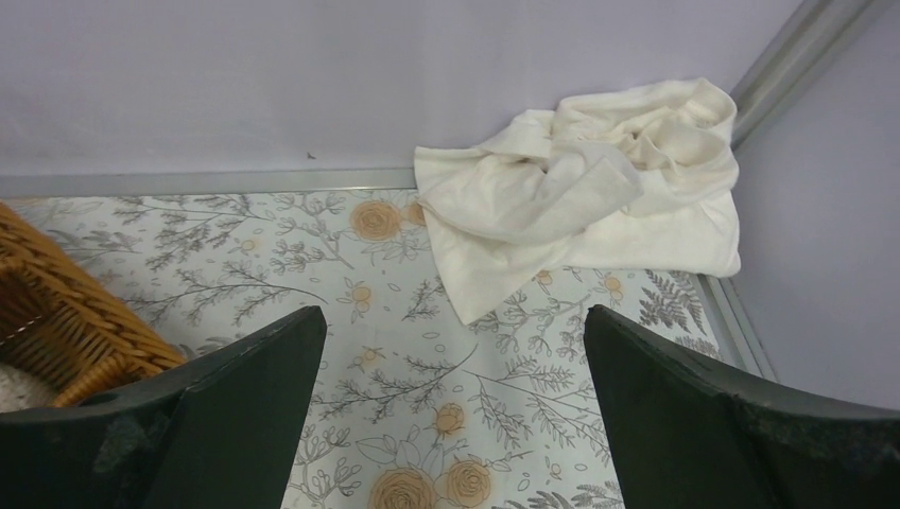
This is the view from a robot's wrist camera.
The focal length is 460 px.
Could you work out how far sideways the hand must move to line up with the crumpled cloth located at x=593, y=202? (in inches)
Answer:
3.4 inches right
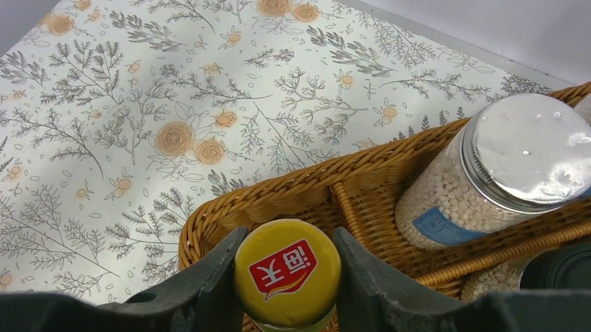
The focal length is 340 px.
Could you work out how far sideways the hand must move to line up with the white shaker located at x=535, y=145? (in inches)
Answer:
4.4 inches right
